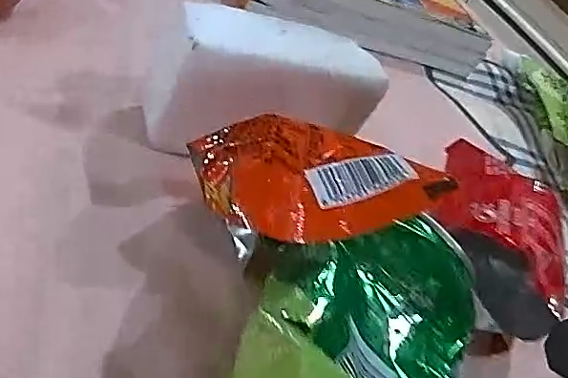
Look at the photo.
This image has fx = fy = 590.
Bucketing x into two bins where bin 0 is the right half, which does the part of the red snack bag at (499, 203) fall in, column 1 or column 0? column 0
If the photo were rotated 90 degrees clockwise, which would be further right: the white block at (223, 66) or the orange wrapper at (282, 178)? the white block
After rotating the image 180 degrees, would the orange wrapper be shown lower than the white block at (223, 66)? no
